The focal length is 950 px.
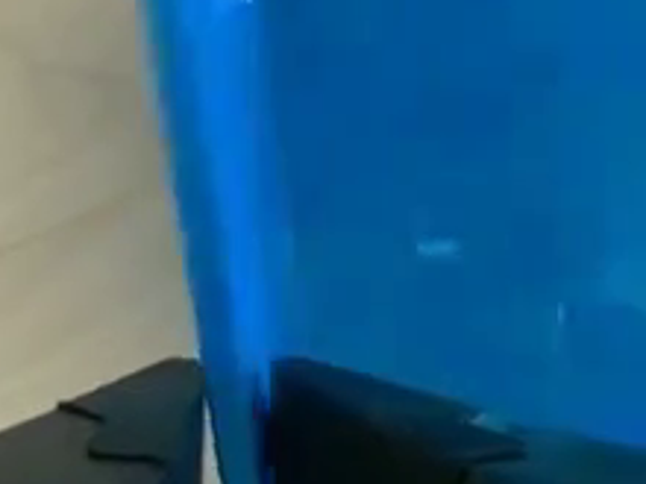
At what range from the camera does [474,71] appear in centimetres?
13.7

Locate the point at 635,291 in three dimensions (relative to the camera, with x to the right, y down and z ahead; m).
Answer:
(0.046, 0.008, 0.155)

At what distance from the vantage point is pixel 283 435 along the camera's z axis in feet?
0.308

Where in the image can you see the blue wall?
[209,303]

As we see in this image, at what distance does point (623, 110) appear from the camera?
14.4 cm

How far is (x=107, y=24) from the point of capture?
13.4 centimetres

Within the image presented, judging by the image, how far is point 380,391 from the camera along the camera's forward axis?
0.094 metres

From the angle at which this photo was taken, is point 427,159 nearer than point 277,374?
No

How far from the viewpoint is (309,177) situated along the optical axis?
13.8 cm

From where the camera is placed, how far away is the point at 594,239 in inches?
5.92

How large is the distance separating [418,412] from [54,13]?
3.18 inches

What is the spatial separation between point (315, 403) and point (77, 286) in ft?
0.230

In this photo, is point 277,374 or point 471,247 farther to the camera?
point 471,247

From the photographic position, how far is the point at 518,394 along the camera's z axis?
15.8 cm

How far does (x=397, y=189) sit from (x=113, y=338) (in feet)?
0.170

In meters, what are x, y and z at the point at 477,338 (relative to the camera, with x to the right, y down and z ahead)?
(0.023, 0.015, 0.153)

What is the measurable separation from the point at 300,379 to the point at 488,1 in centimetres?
6.3
